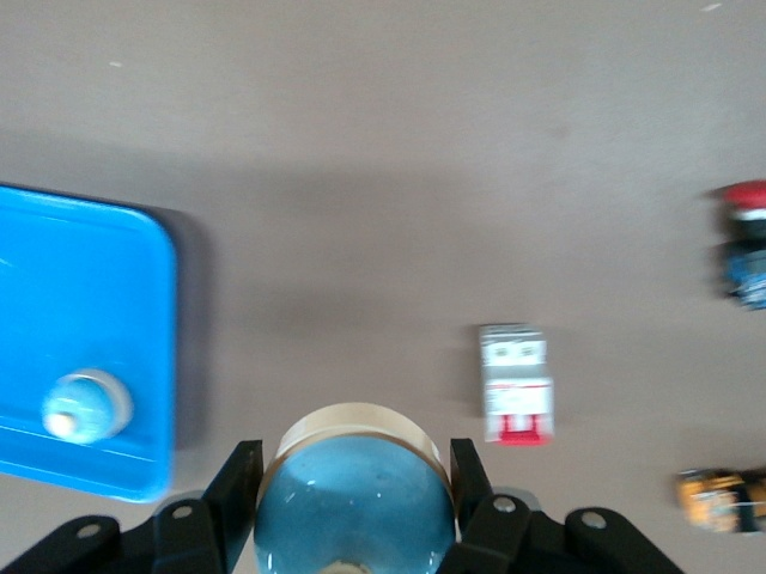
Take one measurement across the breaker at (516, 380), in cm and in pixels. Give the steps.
True size ≈ 8.4 cm
Endpoints: (514, 324), (520, 445)
Size in pixels = √((520 - 514)² + (445 - 324)²) = 121 px
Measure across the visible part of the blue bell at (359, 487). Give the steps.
True size ≈ 5.4 cm
Endpoints: (260, 487), (450, 487)
Size in pixels = 450 - 260 = 190 px
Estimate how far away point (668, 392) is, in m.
0.34
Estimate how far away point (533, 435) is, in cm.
29.4
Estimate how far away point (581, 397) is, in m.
0.35
